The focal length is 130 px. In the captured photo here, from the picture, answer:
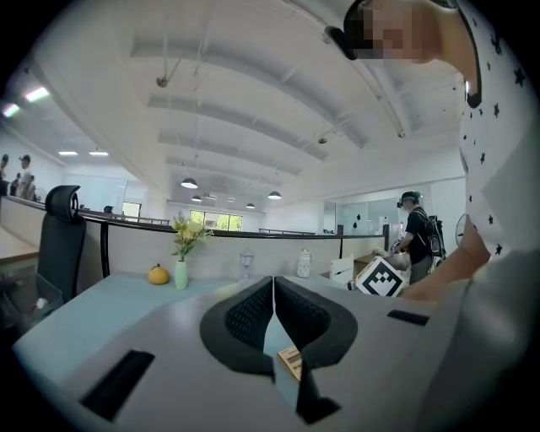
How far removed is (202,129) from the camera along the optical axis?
2.869 meters

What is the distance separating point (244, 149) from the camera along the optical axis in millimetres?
3956

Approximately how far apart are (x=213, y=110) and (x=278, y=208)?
4.693 meters

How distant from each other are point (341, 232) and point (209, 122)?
187.06 inches

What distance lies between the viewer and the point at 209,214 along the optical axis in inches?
198.06

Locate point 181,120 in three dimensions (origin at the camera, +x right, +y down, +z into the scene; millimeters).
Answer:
(-2210, -2344, 2340)

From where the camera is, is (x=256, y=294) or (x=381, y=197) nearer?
(x=256, y=294)

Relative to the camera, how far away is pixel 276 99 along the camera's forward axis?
2113 mm

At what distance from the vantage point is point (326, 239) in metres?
1.070

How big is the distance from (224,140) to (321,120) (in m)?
2.774

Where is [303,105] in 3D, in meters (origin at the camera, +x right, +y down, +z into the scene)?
(0.644, -2.161, 2.010)

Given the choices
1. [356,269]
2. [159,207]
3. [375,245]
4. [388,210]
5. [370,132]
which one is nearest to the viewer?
[356,269]

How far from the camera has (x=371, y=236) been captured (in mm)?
1638

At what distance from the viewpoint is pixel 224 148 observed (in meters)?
3.782

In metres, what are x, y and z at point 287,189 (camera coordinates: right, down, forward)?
(0.770, -1.151, 5.786)

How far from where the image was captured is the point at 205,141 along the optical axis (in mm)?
3421

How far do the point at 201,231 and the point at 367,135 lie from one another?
4227 millimetres

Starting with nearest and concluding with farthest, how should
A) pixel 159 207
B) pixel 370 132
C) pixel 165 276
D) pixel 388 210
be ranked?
pixel 165 276, pixel 370 132, pixel 388 210, pixel 159 207

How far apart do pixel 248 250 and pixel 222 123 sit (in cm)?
348.4

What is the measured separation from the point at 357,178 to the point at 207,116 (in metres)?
4.282

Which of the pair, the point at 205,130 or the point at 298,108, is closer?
the point at 298,108

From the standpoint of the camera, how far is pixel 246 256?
1.954 feet

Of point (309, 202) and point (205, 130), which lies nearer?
point (205, 130)
